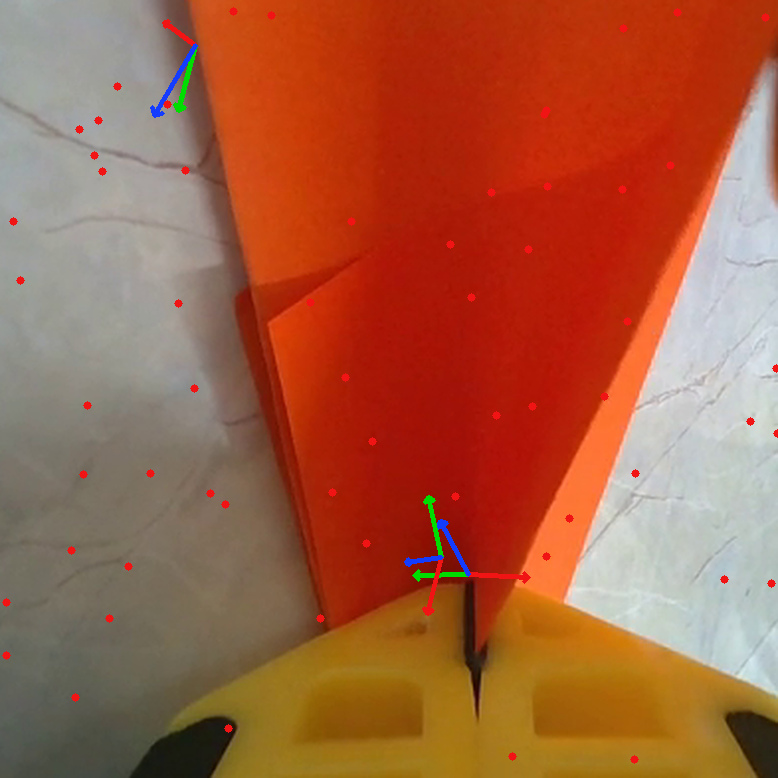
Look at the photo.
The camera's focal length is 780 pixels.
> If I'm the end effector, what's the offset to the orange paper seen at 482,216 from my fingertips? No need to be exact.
right by 0mm, up by 50mm and forward by 3mm
